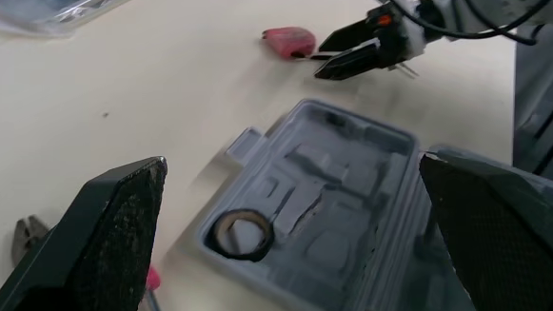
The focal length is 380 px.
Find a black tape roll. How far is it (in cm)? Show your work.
Pixel: (223, 224)
Opposite edges: (210, 229), (273, 238)
Apparent size = √((273 - 210)² + (238 - 229)²) = 64 px
True size ≈ 4.4 cm
Distance from the camera = focal length · true size / apparent size = 380 · 4.4 / 64 = 26.1 cm
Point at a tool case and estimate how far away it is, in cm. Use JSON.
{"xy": [332, 178], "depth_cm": 30.7}
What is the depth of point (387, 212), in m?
0.274
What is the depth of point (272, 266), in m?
0.244
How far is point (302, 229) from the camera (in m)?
0.269
